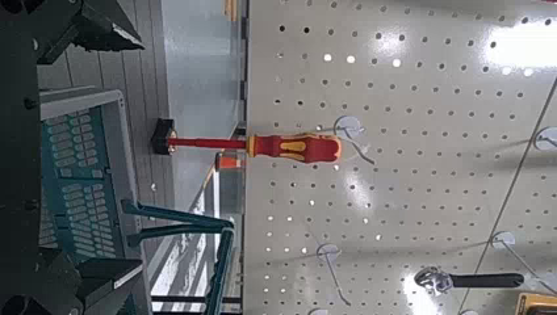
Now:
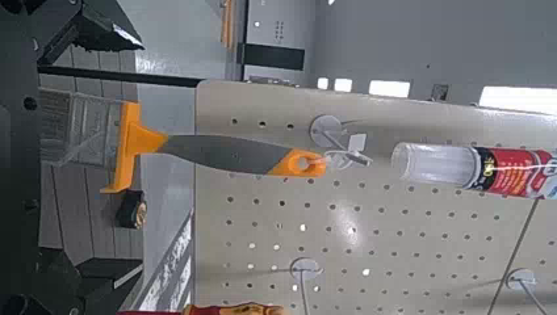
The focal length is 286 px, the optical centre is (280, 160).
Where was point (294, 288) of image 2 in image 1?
hidden
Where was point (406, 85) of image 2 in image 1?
hidden
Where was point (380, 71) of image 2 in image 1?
hidden
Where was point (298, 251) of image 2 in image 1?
[342, 109]
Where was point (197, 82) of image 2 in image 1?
out of view
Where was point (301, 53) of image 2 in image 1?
hidden
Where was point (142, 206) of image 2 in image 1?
[173, 134]
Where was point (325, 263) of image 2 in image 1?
[365, 121]
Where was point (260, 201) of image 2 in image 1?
[308, 56]
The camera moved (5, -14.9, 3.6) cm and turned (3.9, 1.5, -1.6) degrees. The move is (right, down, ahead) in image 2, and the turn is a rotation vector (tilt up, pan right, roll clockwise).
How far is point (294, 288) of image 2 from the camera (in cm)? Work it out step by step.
Same point in image 1: hidden, so can't triangulate
Estimated depth ≈ 36.2 cm
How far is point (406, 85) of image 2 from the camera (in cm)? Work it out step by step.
Same point in image 1: hidden, so can't triangulate
Estimated depth ≈ 280.9 cm
